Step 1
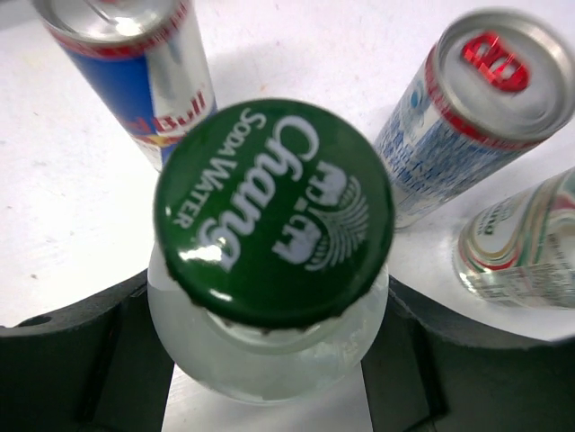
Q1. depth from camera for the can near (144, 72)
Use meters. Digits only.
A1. 0.129

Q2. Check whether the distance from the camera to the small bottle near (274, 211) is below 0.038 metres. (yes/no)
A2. No.

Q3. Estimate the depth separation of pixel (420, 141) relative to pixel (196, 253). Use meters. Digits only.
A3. 0.072

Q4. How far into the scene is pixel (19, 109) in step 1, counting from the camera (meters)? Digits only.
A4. 0.249

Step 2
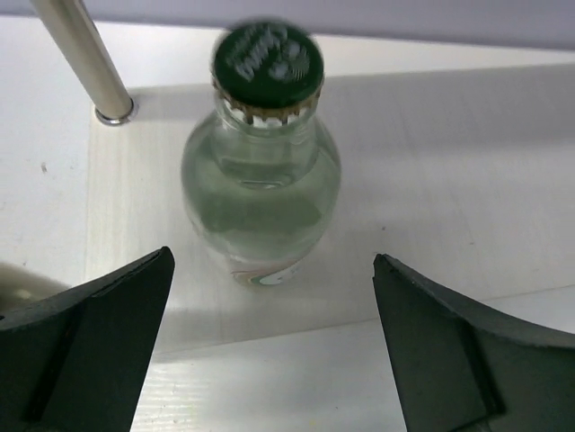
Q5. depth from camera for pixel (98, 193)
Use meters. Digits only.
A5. 0.242

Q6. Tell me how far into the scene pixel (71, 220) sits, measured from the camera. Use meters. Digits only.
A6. 0.299

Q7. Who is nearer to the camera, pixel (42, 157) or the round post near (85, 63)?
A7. round post near (85, 63)

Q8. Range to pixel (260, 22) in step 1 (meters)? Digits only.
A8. 0.281

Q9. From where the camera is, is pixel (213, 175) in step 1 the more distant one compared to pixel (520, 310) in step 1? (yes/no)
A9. No.

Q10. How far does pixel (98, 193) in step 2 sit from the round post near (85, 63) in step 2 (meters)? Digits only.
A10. 0.083

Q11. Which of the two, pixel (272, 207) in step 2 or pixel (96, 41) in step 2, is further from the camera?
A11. pixel (96, 41) in step 2

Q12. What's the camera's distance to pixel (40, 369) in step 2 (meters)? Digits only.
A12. 0.071

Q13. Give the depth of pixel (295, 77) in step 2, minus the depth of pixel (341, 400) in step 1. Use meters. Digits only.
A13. -0.129

